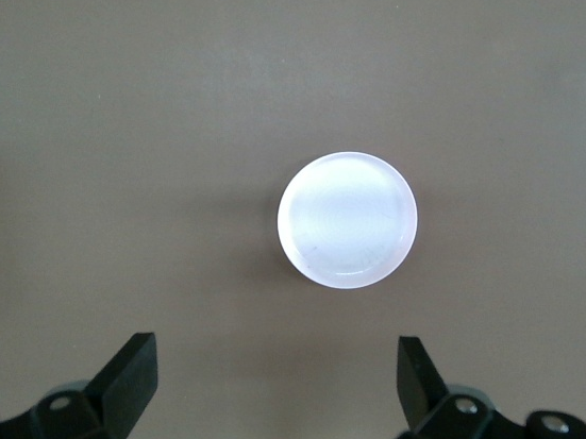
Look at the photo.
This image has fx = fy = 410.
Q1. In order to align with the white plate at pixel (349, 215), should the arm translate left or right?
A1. For the white plate at pixel (349, 215), it's right.

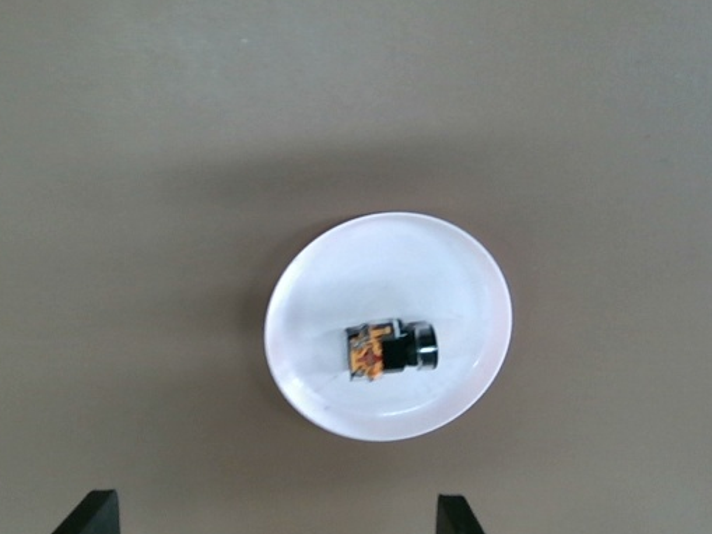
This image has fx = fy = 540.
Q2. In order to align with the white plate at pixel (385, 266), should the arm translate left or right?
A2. For the white plate at pixel (385, 266), it's right.

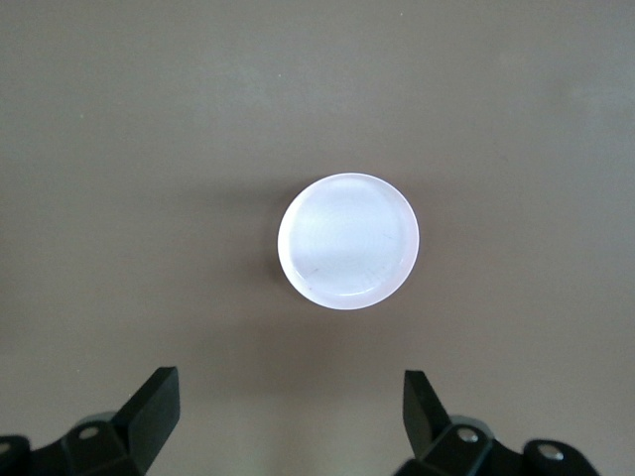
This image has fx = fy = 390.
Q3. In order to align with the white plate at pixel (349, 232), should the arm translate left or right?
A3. For the white plate at pixel (349, 232), it's right.

